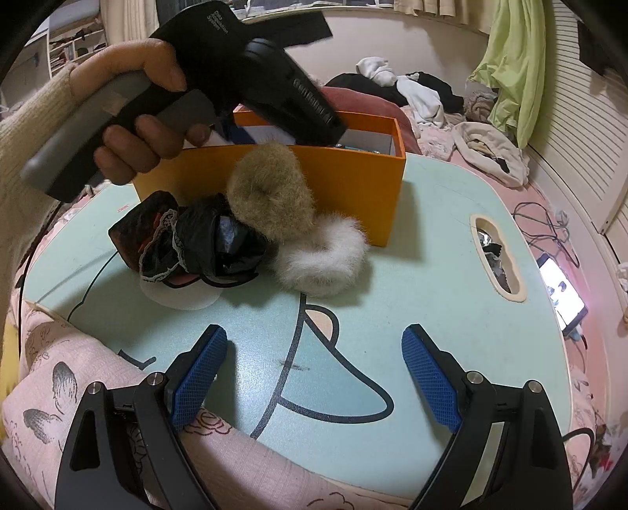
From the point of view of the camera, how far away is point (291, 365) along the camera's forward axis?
0.11 meters

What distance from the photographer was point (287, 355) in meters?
0.11

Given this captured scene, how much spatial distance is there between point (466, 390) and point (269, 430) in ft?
0.27

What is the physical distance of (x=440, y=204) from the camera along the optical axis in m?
0.21

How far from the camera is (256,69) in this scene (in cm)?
7.4

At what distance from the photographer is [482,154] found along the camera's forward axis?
60.7 centimetres

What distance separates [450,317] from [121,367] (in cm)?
18.2

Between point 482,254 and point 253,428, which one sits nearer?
point 253,428

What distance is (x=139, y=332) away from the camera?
0.12 metres

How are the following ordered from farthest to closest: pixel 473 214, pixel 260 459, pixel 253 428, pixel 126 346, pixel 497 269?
pixel 473 214, pixel 497 269, pixel 126 346, pixel 253 428, pixel 260 459

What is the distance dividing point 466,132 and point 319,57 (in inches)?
36.20

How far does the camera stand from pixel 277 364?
0.11m

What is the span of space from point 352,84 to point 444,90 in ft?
1.41

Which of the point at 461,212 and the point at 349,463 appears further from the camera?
the point at 461,212

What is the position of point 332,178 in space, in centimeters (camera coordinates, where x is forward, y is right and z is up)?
(13.2, 1.2, 4.9)

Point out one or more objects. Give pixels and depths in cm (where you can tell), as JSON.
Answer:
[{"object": "cartoon line drawing", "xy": [320, 386], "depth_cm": 10.3}, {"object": "lime-green garment", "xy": [510, 67]}, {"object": "tan fluffy scrunchie", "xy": [271, 196], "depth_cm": 11.0}, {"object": "white fluffy scrunchie", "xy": [322, 259], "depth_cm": 12.5}]

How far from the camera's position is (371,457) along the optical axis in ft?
0.25

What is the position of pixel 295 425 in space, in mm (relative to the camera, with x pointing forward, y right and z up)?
(89, -7, -72)
